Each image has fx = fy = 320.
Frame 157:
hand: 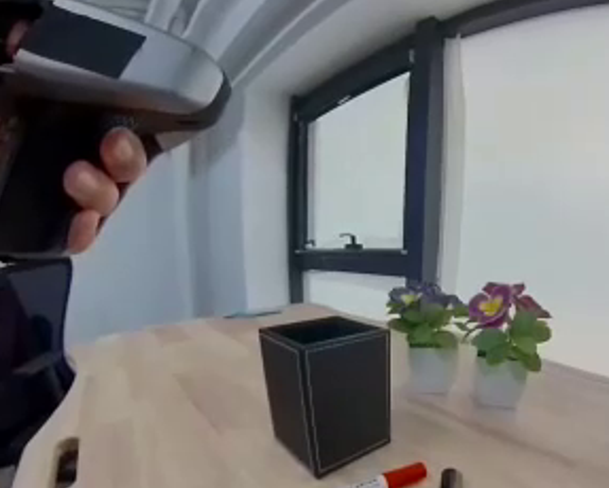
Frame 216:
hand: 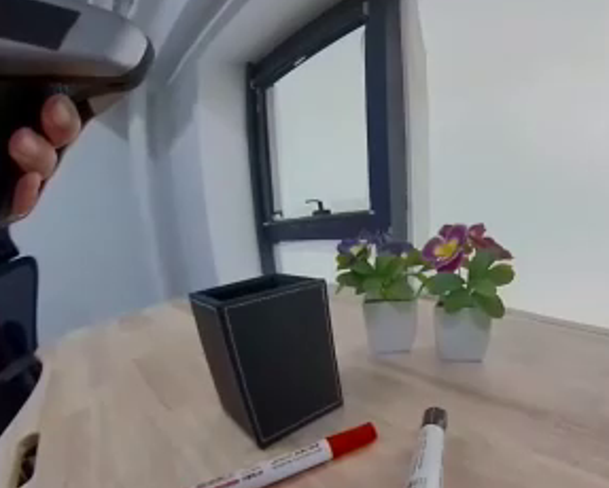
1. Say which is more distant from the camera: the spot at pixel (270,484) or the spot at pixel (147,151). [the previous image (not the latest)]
the spot at pixel (270,484)
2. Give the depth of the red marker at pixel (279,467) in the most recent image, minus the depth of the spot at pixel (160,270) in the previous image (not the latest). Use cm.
-220.4 cm
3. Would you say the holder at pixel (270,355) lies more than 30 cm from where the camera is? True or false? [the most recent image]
false
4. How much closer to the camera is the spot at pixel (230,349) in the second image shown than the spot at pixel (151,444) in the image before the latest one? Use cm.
8.4 cm
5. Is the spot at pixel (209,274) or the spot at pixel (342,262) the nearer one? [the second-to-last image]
the spot at pixel (342,262)
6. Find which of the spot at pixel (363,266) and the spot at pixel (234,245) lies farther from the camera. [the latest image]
the spot at pixel (234,245)
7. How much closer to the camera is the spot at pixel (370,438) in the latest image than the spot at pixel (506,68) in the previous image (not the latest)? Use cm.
70.6 cm
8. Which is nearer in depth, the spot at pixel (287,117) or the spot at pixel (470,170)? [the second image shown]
the spot at pixel (470,170)
